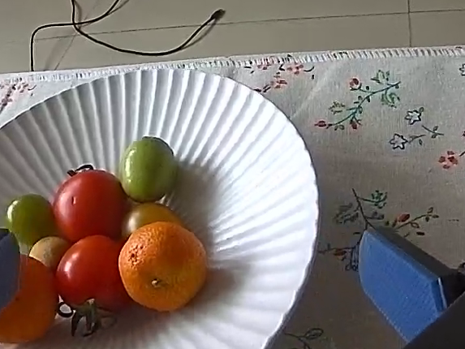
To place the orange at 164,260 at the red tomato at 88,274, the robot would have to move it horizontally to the left in the image.
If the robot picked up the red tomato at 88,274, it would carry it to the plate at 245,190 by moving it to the right in the frame.
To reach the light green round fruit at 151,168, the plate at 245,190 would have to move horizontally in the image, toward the left.
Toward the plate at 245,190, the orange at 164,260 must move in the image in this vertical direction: up.
